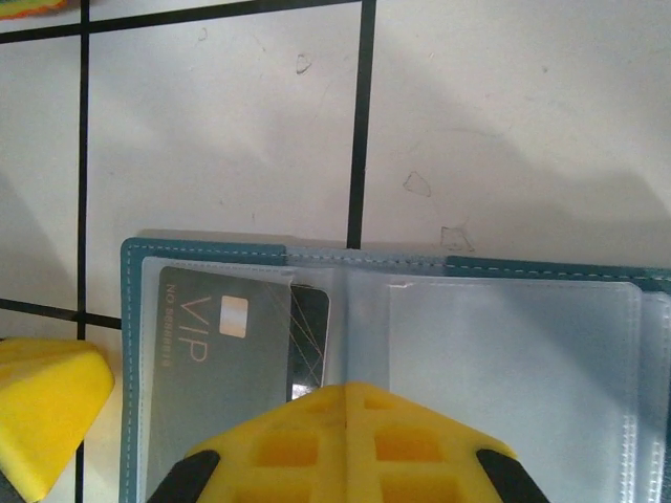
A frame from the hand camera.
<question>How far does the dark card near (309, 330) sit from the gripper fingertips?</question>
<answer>about 0.9in</answer>
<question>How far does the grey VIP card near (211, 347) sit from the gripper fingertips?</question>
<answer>about 1.8in</answer>
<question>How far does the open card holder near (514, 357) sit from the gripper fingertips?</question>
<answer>about 1.6in</answer>
